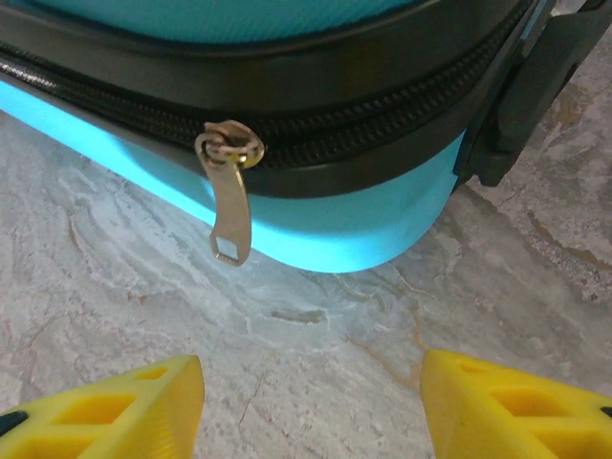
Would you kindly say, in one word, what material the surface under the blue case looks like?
Stone
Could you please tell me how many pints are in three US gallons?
There are 24 US pints in three US gallons.
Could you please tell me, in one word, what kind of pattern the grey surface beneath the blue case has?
Marbled
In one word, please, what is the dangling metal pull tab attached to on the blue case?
Zipper
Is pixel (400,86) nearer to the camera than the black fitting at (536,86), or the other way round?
pixel (400,86)
